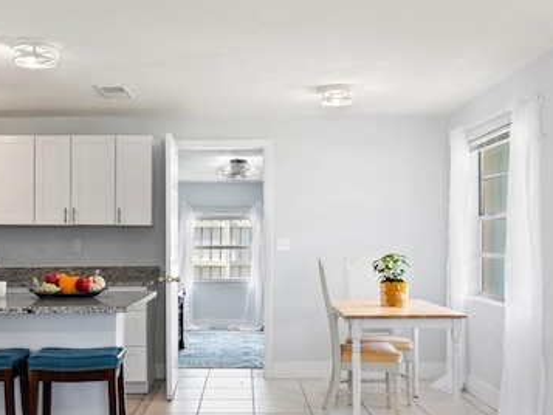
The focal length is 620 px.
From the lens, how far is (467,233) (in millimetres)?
5295

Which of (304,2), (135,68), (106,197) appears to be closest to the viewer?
(304,2)

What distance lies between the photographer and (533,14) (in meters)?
3.40

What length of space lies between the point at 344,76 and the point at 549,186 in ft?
4.94

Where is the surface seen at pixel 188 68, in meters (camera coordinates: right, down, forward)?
(-0.59, -0.91, 4.17)

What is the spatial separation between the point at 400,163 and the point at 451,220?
0.78m

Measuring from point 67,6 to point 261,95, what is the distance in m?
2.07

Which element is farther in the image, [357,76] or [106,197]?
[106,197]

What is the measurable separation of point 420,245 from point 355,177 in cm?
86

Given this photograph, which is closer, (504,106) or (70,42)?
(70,42)

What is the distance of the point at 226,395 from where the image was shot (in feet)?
16.4

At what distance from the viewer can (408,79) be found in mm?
4602

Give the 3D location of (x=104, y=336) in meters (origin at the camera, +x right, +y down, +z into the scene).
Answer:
(-0.94, 0.71, 3.31)

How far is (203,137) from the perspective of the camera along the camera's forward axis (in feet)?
18.8

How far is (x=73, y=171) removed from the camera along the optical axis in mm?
5301

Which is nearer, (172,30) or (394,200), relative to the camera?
(172,30)

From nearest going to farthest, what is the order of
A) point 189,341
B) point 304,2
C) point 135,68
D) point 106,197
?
point 304,2
point 135,68
point 106,197
point 189,341

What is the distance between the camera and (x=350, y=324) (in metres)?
4.07

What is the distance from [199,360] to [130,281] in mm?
1639

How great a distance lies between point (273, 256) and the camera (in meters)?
5.69

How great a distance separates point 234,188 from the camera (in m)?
9.90

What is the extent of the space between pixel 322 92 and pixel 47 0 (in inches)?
91.4

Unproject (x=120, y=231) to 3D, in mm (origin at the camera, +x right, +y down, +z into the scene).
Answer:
(-1434, 219, 5610)
